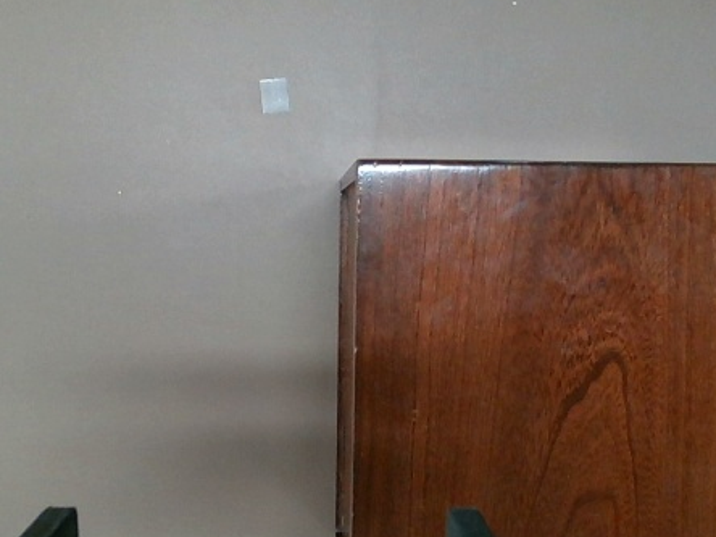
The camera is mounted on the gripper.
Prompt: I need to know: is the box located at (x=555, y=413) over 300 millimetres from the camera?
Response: Yes

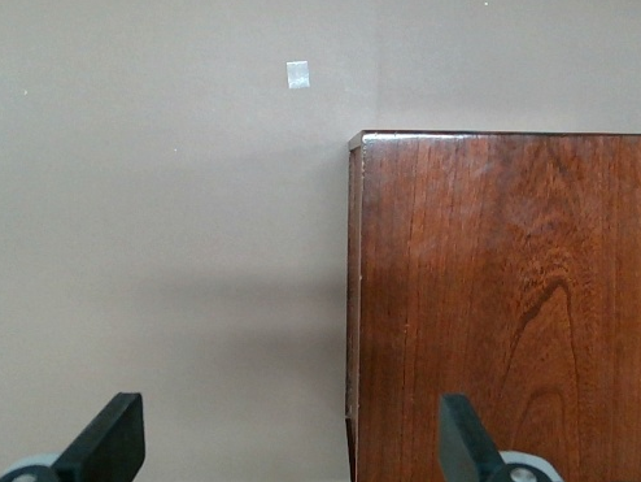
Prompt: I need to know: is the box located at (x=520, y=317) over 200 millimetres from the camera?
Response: Yes

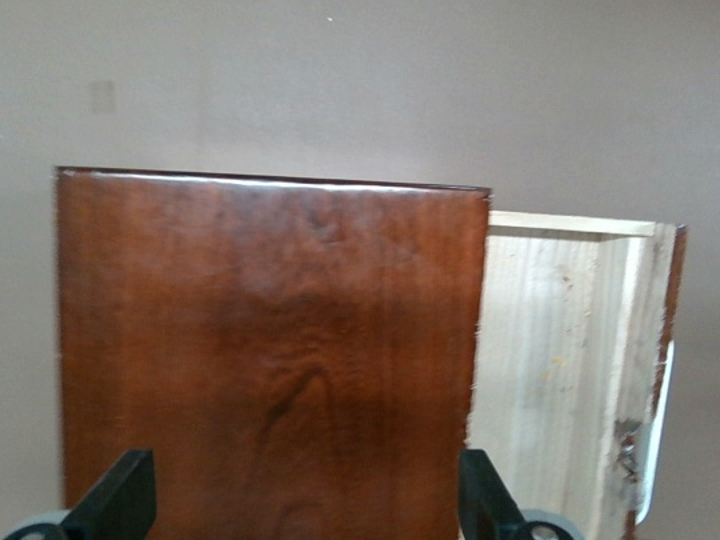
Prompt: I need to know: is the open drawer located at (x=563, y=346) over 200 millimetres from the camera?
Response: Yes

